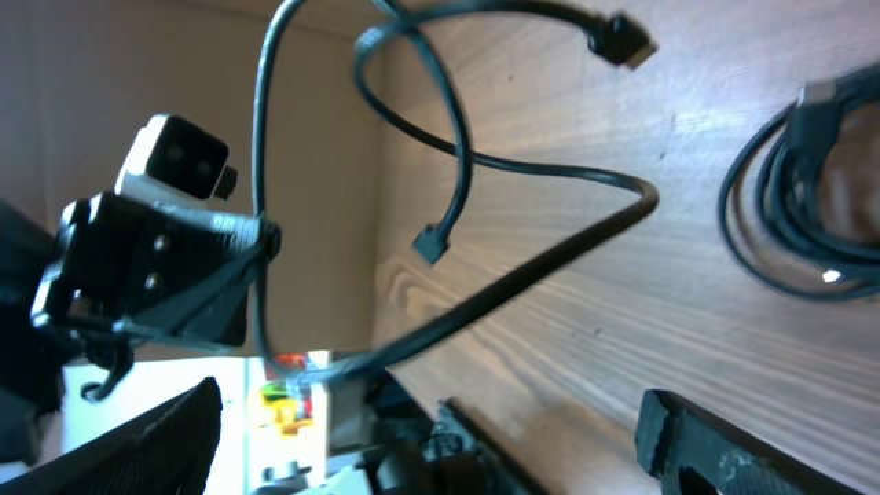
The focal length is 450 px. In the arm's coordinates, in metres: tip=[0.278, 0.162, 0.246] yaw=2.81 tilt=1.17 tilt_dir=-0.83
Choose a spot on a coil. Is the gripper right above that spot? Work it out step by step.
Coil: at (811, 206)
Where the gripper would land: right of the picture
Gap right in the picture ≈ -0.038 m
Gap up in the picture ≈ 0.061 m
Picture right, in the arm's axes = (cos(yaw), sin(yaw)) = (cos(2.81), sin(2.81)) = (-0.946, 0.326)
Picture up, in the arm's axes = (-sin(yaw), cos(yaw)) = (-0.326, -0.946)
Move = gap right × picture right + gap up × picture up = -0.038 × (-0.946, 0.326) + 0.061 × (-0.326, -0.946) = (0.016, -0.070) m
Goal = tip + move = (0.278, 0.162) + (0.016, -0.070) = (0.294, 0.092) m
Length of the move = √(0.016² + (-0.070)²) = 0.072 m
Lined up (within 0.02 m)? 0.072 ≥ 0.02, so no
